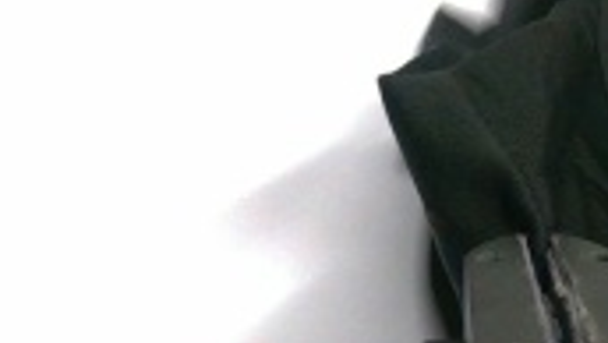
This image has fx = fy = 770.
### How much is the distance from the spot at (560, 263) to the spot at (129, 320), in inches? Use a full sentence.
Measured in 3D, the distance from the spot at (560, 263) to the spot at (129, 320) is 5 in.

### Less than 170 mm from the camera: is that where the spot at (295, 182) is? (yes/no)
No.

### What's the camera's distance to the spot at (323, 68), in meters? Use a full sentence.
Along the camera's viewing axis, the spot at (323, 68) is 0.25 m out.

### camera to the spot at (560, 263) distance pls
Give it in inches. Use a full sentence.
The range from the camera to the spot at (560, 263) is 4 in.

